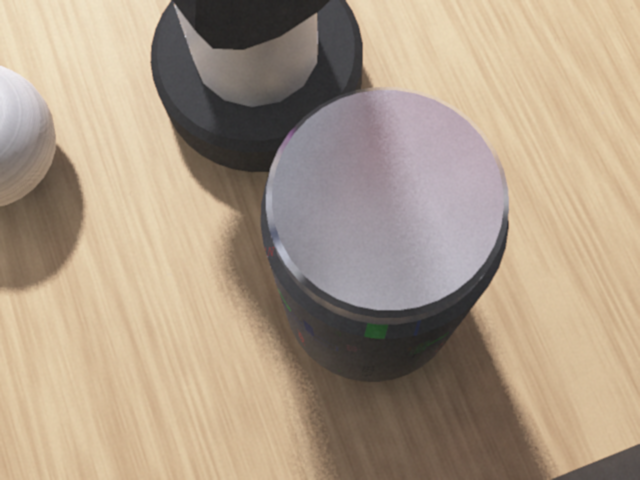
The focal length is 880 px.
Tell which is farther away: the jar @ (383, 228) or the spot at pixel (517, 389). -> I think the spot at pixel (517, 389).
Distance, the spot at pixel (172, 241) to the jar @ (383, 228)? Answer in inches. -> Close to 7.2 inches.
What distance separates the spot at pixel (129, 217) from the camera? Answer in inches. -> 16.8 inches, roughly.
